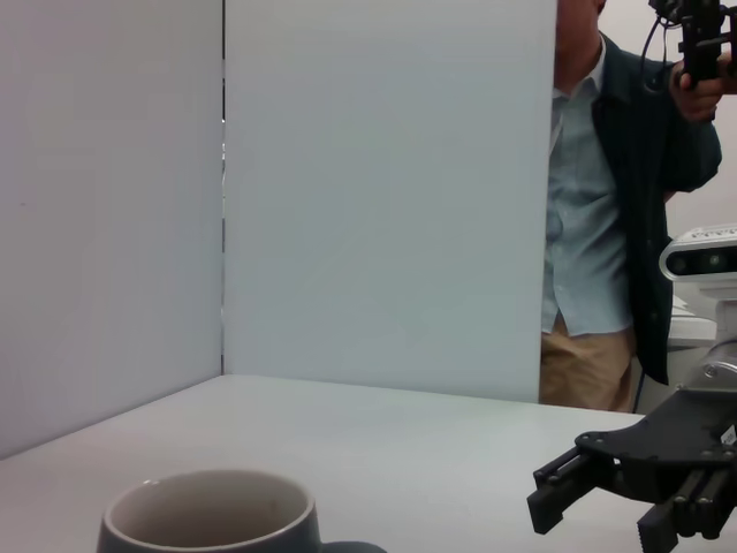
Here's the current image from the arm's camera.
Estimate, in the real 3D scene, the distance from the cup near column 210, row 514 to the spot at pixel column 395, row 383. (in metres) Roughly 0.534 meters.
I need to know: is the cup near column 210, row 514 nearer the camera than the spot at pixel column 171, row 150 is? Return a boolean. True
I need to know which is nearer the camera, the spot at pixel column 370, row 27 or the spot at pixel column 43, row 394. The spot at pixel column 43, row 394.
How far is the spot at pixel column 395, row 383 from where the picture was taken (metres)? Roughly 0.824 meters.
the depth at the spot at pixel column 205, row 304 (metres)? Roughly 0.842 meters.
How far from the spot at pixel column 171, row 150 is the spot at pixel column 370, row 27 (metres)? Roughly 0.258 meters.
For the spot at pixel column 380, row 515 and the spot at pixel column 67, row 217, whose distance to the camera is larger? The spot at pixel column 67, row 217.
